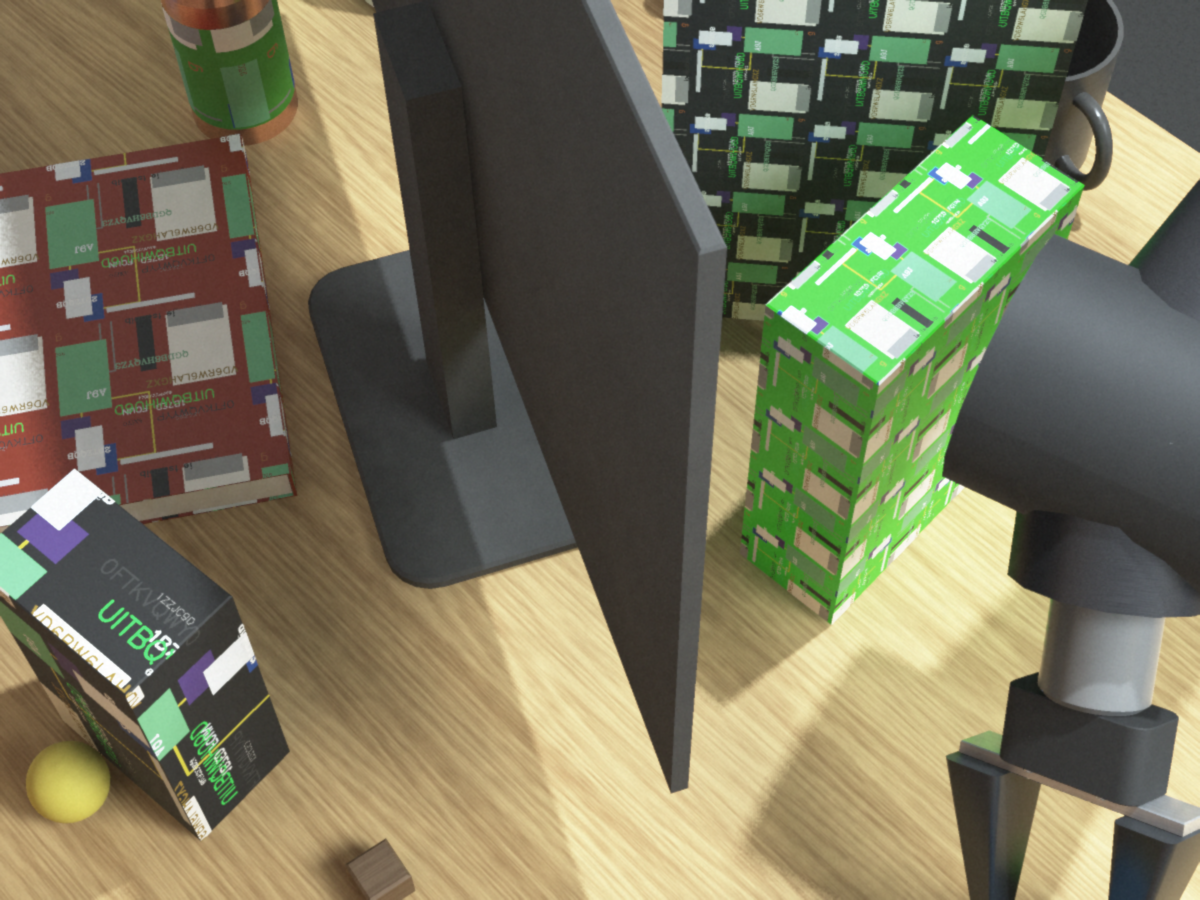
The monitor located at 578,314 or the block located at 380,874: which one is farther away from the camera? The block
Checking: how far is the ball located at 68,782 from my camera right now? 91.3 centimetres
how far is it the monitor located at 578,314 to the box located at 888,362 16.8 centimetres
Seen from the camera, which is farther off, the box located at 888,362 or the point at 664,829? The point at 664,829
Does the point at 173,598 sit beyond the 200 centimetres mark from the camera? No
